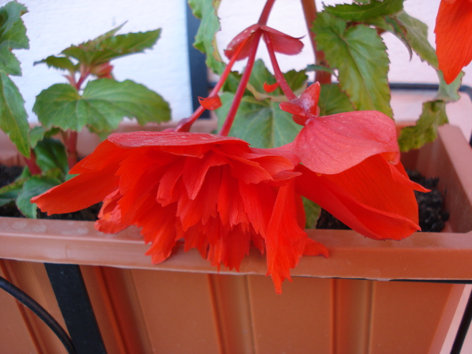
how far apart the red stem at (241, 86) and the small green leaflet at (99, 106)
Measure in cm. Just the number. 8.4
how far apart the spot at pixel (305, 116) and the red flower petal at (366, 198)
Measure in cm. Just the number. 2.8
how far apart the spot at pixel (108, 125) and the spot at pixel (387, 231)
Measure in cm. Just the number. 12.7
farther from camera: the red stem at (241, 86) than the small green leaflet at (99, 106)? no
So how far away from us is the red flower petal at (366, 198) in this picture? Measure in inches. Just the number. 5.3
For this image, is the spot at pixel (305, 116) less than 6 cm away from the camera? no
